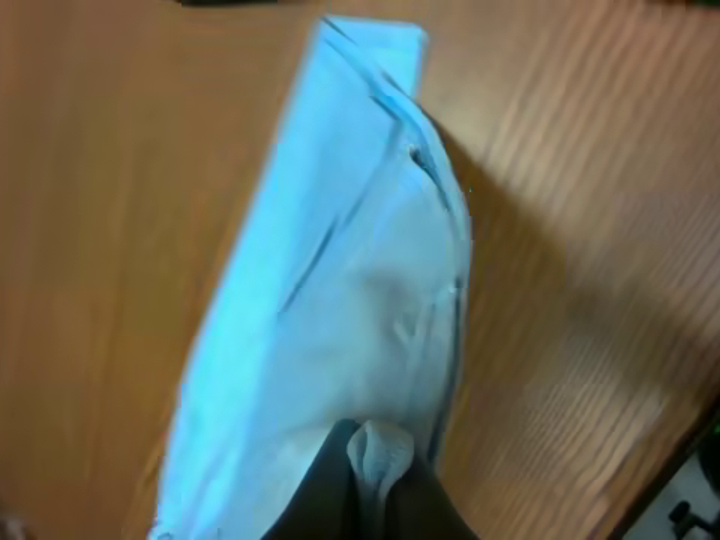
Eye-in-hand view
- How far does the camera sit from the spot at pixel [515, 395]? No need to be exact.
- 34 centimetres.
- How far from the spot at pixel [515, 395] is the spot at pixel [21, 210]? No need to be exact.
- 53 centimetres.
- What's the camera's distance to the spot at pixel [21, 210]? No need to be exact.
- 52 centimetres.
- Which one is less deep in the scene, the spot at pixel [21, 444] or the spot at pixel [702, 50]?
- The spot at pixel [702, 50].
- Guess how far the spot at pixel [620, 282] is from the lens. No need to be exact.
- 31 centimetres.
- need distance the spot at pixel [21, 444] to the spot at pixel [702, 50]
No need to be exact.
- 76 centimetres.
- What's the range from the camera to the spot at pixel [137, 30]? No need to be exact.
- 42 centimetres.
